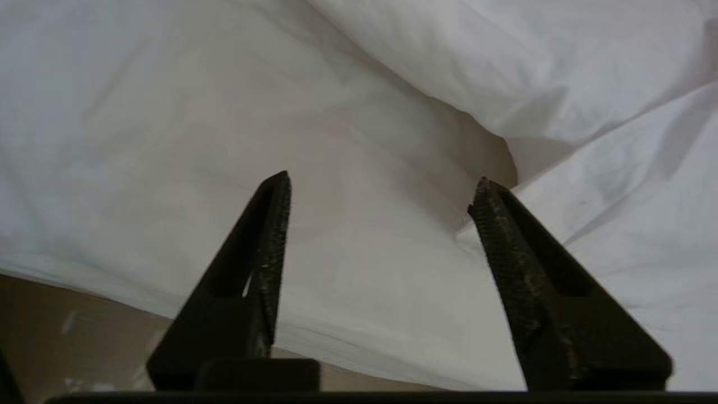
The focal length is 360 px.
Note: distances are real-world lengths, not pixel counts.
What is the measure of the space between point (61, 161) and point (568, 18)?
235mm

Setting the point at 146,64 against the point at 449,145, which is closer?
the point at 146,64

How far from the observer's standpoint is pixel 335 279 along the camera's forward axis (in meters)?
0.23

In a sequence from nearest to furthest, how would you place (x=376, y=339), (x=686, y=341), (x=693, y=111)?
(x=693, y=111)
(x=376, y=339)
(x=686, y=341)

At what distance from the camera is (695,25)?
0.740 ft

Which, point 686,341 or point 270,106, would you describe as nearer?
point 270,106

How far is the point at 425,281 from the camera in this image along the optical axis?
0.866 ft

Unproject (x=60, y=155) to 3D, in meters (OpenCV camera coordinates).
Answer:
(-0.129, -0.021, 0.156)

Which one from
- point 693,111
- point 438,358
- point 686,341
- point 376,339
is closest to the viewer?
point 693,111

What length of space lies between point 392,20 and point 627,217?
153 mm

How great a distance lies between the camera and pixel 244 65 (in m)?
0.19

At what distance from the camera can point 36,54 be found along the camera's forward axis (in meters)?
0.15

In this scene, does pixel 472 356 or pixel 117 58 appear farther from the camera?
pixel 472 356

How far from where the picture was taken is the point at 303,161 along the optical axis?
0.683 feet

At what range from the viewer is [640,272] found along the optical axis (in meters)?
0.24

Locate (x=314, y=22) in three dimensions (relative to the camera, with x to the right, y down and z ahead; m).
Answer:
(-0.027, -0.107, 0.216)

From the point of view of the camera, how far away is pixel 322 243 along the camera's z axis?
8.69 inches

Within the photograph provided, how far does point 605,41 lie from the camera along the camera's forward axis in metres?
0.18

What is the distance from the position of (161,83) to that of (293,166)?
75 mm

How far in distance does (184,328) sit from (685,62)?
28.6 centimetres

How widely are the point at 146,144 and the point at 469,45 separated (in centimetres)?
15.2

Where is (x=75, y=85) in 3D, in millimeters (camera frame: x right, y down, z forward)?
(-122, -51, 155)

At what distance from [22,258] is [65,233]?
3.1 cm
